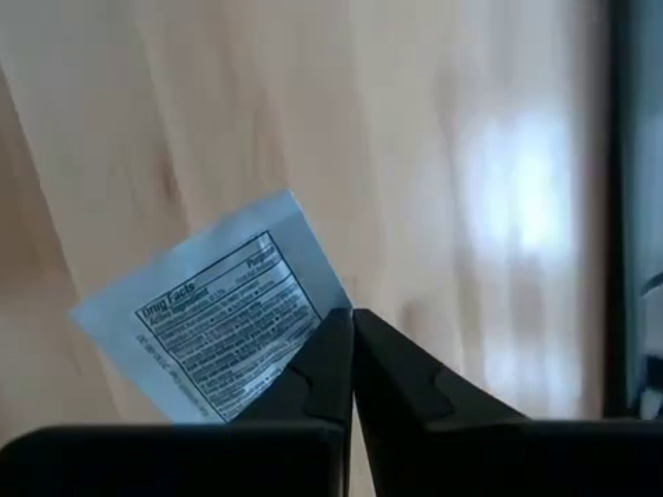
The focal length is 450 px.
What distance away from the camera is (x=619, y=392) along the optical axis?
353mm

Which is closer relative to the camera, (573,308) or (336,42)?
(336,42)

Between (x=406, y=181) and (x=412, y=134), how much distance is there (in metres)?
0.022

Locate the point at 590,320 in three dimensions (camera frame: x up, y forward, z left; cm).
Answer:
(-5.3, 33.2, -18.9)

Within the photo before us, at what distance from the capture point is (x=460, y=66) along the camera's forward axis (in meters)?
0.225

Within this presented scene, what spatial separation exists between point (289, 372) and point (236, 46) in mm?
137

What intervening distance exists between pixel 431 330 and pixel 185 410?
0.167 metres

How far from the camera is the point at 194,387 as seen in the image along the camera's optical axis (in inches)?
4.15

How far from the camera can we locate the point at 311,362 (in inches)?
2.97

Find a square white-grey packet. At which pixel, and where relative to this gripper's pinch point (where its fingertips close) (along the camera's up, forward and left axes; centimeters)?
(214, 327), offset (0.0, -0.7, 3.4)

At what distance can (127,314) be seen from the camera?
0.320 feet

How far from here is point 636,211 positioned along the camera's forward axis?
30.7 centimetres

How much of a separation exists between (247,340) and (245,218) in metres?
0.029

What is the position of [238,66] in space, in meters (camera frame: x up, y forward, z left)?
(0.069, 0.168, 0.035)

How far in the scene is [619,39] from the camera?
0.282 metres

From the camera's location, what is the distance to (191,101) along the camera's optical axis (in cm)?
16.1

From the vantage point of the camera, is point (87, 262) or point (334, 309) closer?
point (334, 309)

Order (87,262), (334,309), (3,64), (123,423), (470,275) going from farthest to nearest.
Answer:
(470,275) > (123,423) > (87,262) > (3,64) > (334,309)
